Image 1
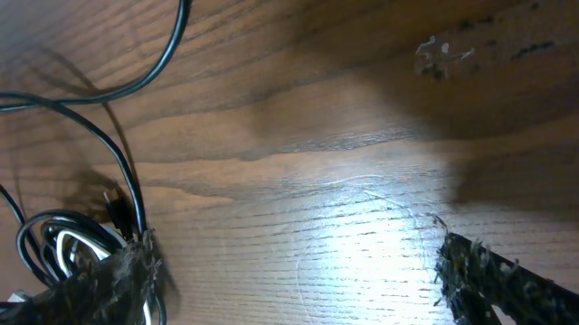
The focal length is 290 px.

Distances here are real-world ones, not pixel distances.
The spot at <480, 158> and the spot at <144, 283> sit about 11.8 cm from each other.
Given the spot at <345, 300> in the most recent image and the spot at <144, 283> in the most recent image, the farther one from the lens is the spot at <345, 300> in the most recent image.
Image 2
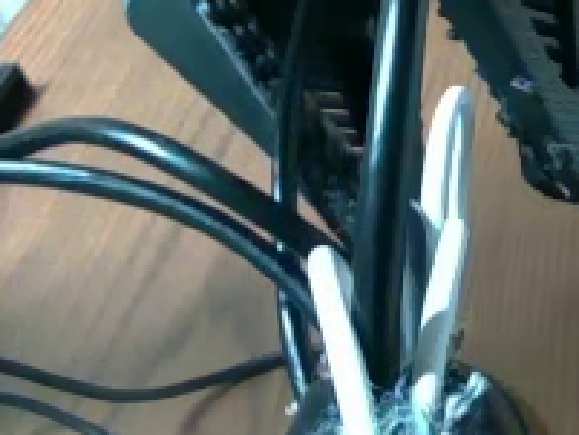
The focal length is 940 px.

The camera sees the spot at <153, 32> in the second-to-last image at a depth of 14.3 cm.
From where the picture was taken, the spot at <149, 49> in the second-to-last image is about 14.6 cm away.
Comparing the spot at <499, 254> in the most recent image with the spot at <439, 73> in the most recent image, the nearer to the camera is the spot at <499, 254> in the most recent image.
